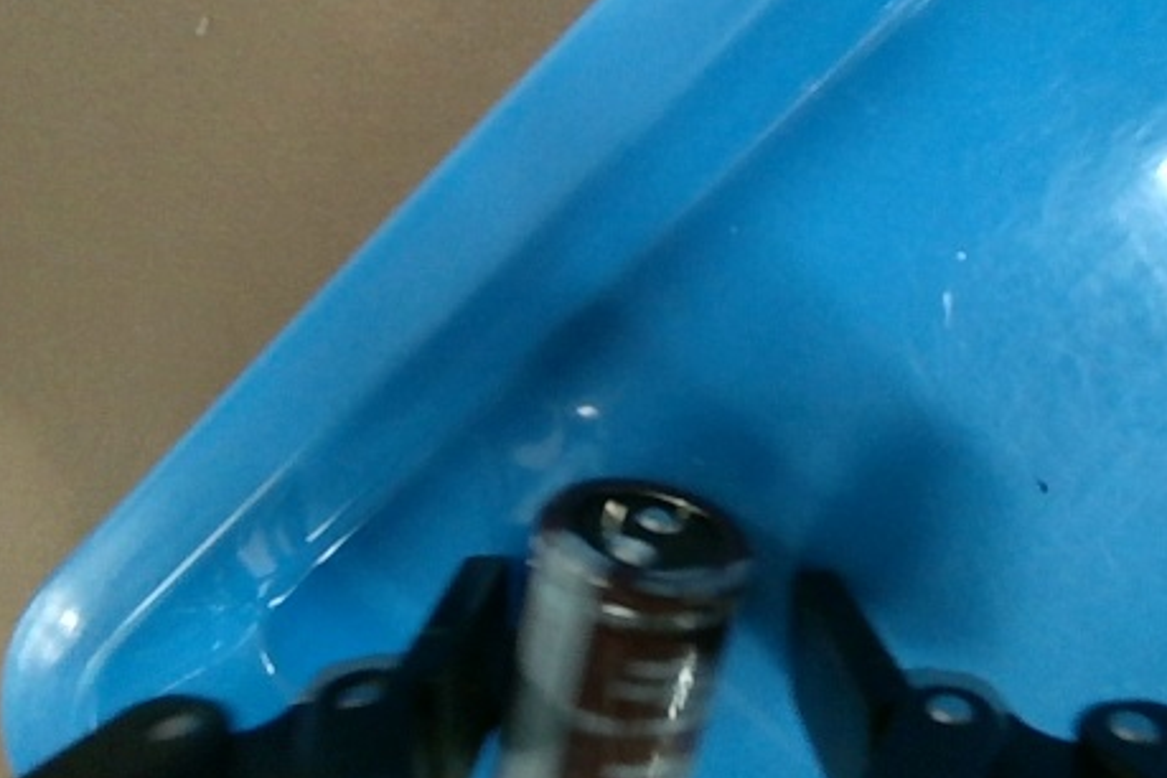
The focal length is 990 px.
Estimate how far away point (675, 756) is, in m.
0.132
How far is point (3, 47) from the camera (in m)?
0.154
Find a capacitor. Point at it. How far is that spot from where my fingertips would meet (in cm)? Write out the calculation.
Where the fingertips would meet: pixel (650, 645), depth ≈ 16.4 cm
Capacitor: pixel (639, 568), depth ≈ 12.6 cm
Ahead = object depth − fingertip depth = 12.6 − 16.4 = -3.8 cm
Right of the fingertips ≈ 0.1 cm
Down from the fingertips ≈ -2.4 cm
Straight-line distance = √(ahead² + right² + down²) = √((-3.8)² + 0.1² + (-2.4)²) = 4.5 cm
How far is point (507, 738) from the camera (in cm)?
13.3
